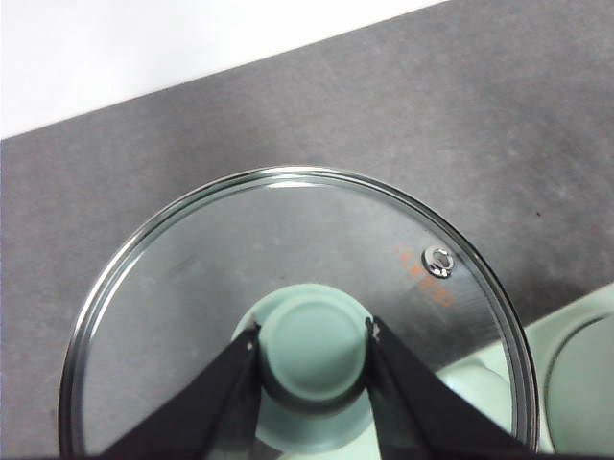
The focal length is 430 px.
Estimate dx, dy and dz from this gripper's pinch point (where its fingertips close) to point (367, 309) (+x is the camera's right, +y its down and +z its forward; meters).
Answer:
(0.021, 0.002, 0.053)

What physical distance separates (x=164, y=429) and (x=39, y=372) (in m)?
0.34

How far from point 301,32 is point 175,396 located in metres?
0.48

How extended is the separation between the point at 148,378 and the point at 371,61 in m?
0.44

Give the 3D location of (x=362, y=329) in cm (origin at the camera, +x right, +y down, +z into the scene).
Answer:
(1.2, 2.5, 11.0)

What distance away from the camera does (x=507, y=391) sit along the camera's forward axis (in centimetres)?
23.4

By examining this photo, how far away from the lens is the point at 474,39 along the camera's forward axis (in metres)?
0.52

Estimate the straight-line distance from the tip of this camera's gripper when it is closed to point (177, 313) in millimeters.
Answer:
71

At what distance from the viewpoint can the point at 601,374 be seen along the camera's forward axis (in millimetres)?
259

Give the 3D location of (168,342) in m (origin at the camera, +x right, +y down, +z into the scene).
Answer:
(-0.056, 0.043, 0.168)

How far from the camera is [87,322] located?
5.85 inches

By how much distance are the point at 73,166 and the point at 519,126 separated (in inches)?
18.06

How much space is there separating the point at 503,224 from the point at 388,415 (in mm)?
368

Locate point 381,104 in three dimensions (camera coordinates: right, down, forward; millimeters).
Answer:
(73, -137, 474)

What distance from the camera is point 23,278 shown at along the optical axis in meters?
0.38

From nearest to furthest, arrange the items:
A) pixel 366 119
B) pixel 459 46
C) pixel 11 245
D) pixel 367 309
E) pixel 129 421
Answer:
pixel 129 421 → pixel 367 309 → pixel 11 245 → pixel 366 119 → pixel 459 46

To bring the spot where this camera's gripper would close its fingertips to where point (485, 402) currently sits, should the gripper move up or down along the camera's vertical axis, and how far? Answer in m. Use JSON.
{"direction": "down", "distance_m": 0.062}

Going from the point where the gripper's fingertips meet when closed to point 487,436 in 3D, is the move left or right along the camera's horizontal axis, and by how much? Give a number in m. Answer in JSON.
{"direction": "right", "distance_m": 0.027}

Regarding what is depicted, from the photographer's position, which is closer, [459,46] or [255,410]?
[255,410]

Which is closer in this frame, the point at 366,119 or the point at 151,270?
the point at 151,270

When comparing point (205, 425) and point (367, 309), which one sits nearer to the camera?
point (205, 425)

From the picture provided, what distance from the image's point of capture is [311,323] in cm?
11.0

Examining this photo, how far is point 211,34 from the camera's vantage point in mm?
432

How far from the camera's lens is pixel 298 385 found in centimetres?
10.2

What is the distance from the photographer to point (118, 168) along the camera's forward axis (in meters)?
0.43

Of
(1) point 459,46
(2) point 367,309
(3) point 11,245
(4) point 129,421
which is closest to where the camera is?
(4) point 129,421
